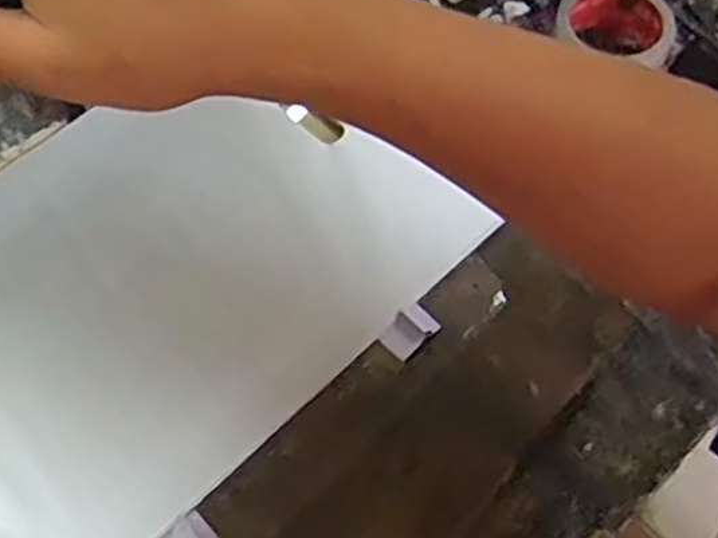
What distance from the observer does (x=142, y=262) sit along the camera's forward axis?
2.145ft

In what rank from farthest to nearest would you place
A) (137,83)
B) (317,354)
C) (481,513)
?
(317,354) > (481,513) > (137,83)

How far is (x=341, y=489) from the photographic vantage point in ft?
1.89

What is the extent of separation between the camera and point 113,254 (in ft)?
2.15

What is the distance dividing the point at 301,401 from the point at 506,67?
0.37 m

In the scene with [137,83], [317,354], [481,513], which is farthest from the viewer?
[317,354]

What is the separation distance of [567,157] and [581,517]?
1.047 feet

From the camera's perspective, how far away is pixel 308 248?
0.64m

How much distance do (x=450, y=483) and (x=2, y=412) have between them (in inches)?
12.35

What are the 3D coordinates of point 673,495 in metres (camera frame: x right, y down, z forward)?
(0.453, 0.326, 1.230)

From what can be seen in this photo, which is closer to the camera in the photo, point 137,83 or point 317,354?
point 137,83

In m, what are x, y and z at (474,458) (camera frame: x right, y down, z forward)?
(0.079, 0.129, 0.584)

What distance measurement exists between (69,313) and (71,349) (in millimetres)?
29

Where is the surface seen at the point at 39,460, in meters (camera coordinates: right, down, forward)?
(-0.216, 0.129, 0.578)

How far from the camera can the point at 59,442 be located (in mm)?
586

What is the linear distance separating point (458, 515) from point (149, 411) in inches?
8.93

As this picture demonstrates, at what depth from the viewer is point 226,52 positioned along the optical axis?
0.887 ft

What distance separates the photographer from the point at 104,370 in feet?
2.02

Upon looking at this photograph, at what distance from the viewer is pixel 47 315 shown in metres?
0.63

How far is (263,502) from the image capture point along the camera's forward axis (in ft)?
1.87

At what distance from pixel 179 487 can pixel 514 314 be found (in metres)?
0.27

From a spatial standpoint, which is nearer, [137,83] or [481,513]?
[137,83]
